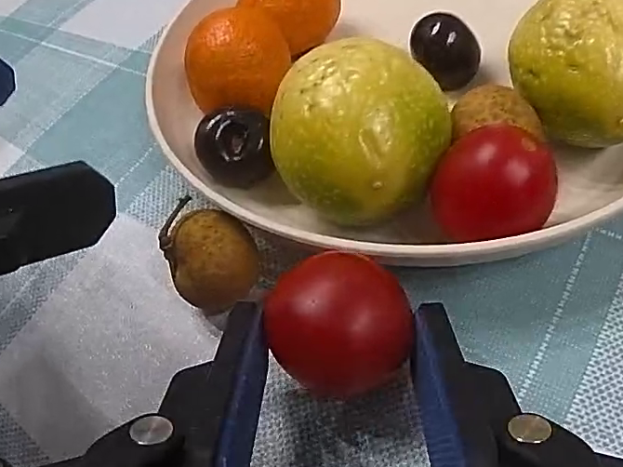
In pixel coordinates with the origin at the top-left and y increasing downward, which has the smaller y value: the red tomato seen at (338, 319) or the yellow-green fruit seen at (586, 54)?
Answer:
the yellow-green fruit
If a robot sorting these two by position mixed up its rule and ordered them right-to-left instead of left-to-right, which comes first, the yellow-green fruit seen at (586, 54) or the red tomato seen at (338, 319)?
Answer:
the yellow-green fruit
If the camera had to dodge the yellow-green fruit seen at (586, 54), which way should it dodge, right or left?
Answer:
left
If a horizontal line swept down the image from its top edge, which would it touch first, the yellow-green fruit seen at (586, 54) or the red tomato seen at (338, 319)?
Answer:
the yellow-green fruit
